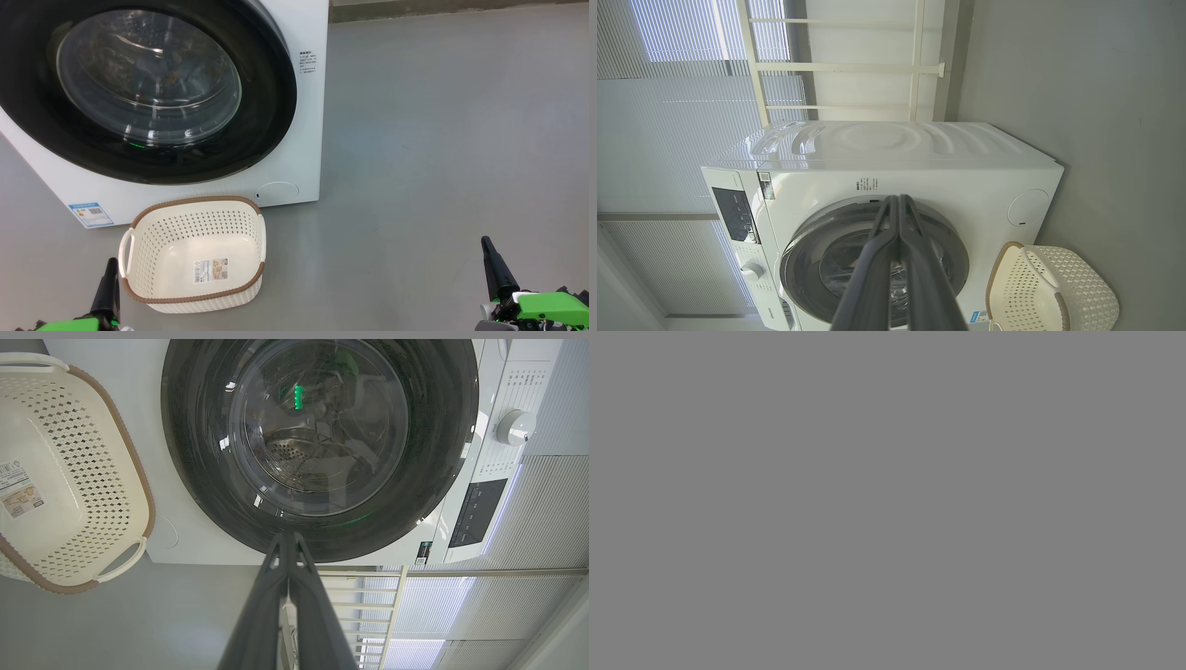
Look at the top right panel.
Which has more distance from the camera: pixel [880, 68] or pixel [973, 171]?
=> Pixel [880, 68] lies farther out.
Report the depth value at the washing machine located at [919, 160]. I need it in cm.
=> I'd say 46.9 centimetres.
Compute the depth of pixel [812, 308] in camera coordinates. I need it in cm.
=> 57.3 centimetres.
Distance of pixel [1078, 308] from the lens? I need it in cm.
=> Roughly 34.7 centimetres from the viewpoint.
How far from the camera would you say pixel [747, 105] is? I need it in cm.
=> Estimated at 115.0 centimetres.
Depth estimate for pixel [881, 95], please. I need it in cm.
=> It's 111.9 centimetres away.
depth of pixel [923, 30]
I need it in cm.
=> Around 103.8 centimetres.
